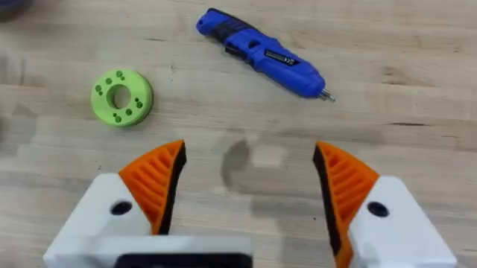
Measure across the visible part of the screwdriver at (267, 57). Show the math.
Physical span ~ 5.1 cm
Edges: (259, 72), (277, 40)
Span in the image = sqrt((277 - 259)**2 + (72 - 40)**2) = 37 px
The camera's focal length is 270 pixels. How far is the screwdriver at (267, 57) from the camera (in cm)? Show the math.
Depth = focal length * physical span / span in the image = 270 * 5.1 / 37 = 37.2 cm
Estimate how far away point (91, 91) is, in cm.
42.8
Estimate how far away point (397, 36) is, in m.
0.413
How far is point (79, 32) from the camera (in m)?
0.435
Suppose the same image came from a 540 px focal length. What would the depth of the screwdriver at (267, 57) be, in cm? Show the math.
Depth = focal length * physical span / span in the image = 540 * 5.1 / 37 = 74.4 cm
